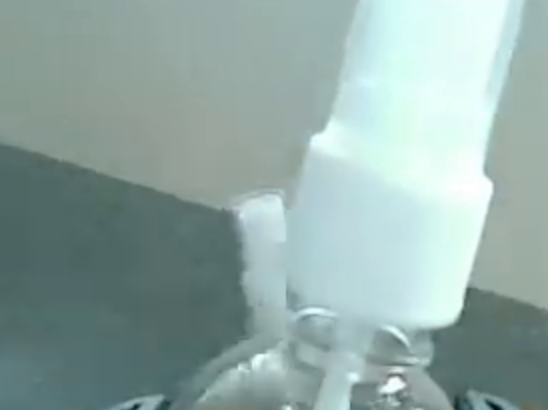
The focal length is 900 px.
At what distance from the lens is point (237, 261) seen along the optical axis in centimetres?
49.7

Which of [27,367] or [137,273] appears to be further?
[137,273]

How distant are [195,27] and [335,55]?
0.274ft

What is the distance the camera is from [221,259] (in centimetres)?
49.8

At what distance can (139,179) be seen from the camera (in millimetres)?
565

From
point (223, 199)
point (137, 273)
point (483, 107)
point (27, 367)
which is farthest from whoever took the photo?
point (223, 199)

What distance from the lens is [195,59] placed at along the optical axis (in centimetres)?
51.0

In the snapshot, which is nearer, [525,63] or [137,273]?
[525,63]

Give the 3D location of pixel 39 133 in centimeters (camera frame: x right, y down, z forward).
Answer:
(-14.9, -4.5, 58.9)

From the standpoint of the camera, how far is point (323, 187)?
0.100m

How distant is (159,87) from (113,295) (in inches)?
5.19

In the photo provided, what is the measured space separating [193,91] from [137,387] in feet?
0.608

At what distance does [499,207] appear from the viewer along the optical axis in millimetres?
459

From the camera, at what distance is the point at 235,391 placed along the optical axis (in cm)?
11.0

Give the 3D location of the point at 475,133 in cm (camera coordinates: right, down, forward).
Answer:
(2.1, -0.8, 9.5)

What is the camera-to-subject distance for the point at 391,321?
0.330 feet

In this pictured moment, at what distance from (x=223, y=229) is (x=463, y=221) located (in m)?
0.431

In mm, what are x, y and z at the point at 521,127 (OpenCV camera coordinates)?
(121, -38, 437)

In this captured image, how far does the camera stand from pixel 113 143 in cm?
56.3

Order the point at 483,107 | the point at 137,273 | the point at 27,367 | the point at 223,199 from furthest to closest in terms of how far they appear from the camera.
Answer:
1. the point at 223,199
2. the point at 137,273
3. the point at 27,367
4. the point at 483,107

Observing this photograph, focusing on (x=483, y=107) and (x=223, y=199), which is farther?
(x=223, y=199)
